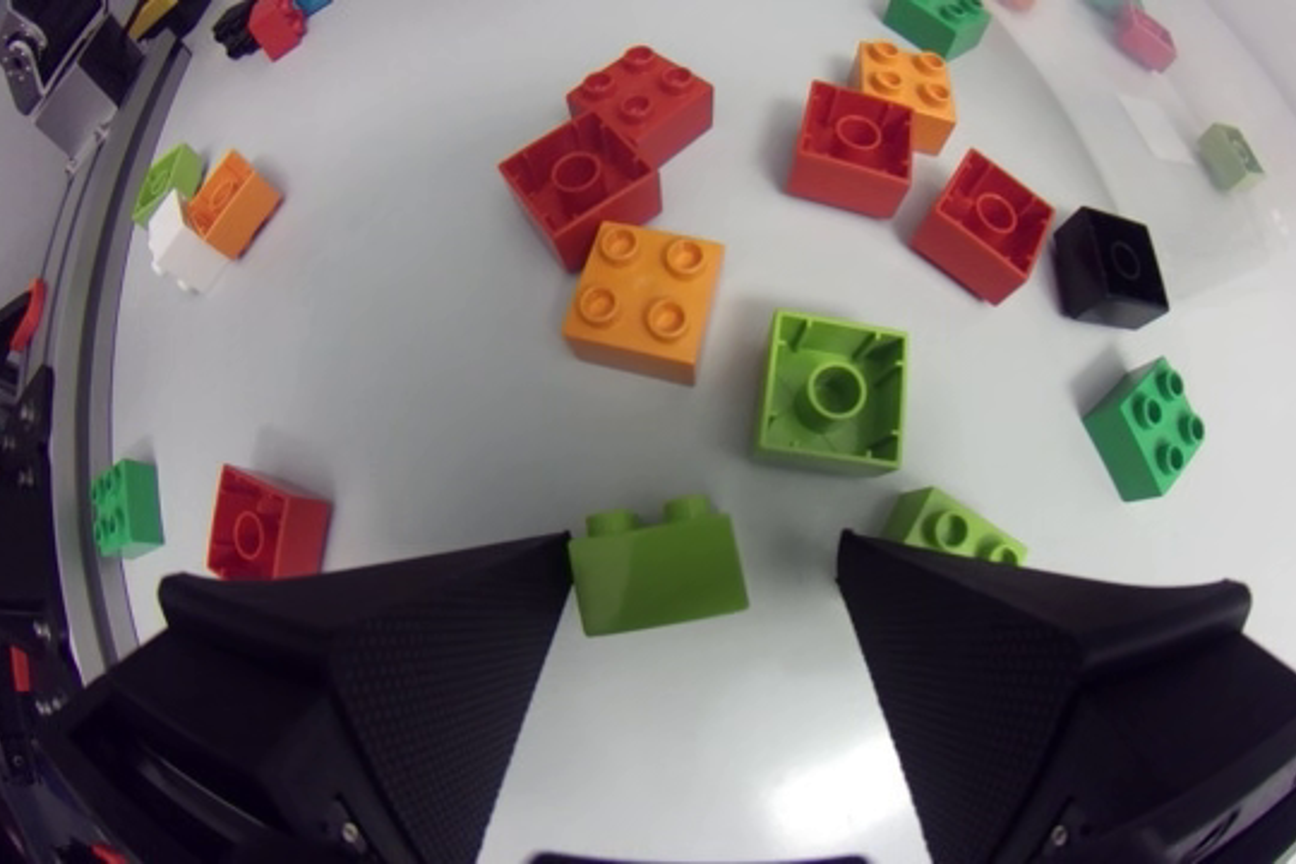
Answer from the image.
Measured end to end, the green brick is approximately 3.1 centimeters.
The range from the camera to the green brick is 9.7 centimeters.
